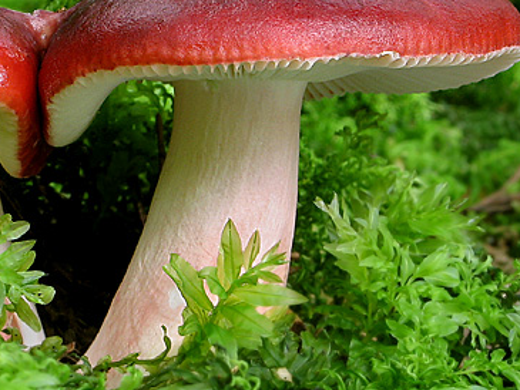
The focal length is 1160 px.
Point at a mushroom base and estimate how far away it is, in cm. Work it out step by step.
Position in the image: (204, 197)
Opposite edges: (96, 362), (278, 80)
Apparent span = sqrt((278 - 96)^2 + (362 - 80)^2) = 336 px
Actual span ≈ 5.2 cm
Depth = focal length * actual span / apparent span = 1160 * 5.2 / 336 = 18.0 cm
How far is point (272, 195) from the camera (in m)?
0.18
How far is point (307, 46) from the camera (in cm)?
14.8
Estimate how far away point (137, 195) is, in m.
0.22
